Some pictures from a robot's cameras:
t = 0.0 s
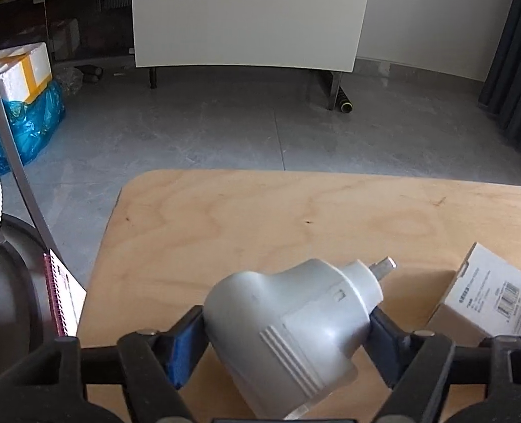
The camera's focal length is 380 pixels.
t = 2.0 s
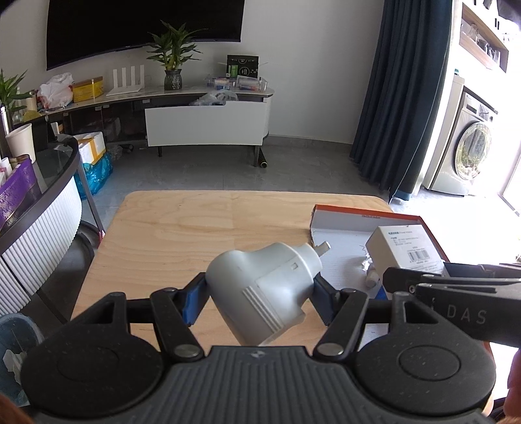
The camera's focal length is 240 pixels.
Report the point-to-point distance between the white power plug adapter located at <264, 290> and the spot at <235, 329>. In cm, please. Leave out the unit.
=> 2.8
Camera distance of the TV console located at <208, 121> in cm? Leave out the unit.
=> 111.3
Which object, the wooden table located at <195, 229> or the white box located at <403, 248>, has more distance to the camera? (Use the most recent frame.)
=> wooden table
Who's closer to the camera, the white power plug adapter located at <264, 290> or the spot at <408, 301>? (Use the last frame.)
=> spot at <408, 301>
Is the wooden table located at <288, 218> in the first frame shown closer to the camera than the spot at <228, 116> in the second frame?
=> yes
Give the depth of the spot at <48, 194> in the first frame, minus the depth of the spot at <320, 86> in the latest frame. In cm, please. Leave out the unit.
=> -62.5
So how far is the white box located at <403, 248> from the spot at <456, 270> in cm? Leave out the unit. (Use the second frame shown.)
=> 5.5
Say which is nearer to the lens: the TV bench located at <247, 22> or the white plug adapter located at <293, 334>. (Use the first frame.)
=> white plug adapter
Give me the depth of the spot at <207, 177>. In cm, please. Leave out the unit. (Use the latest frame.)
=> 131.8
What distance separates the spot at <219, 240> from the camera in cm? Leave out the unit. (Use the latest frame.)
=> 38.8
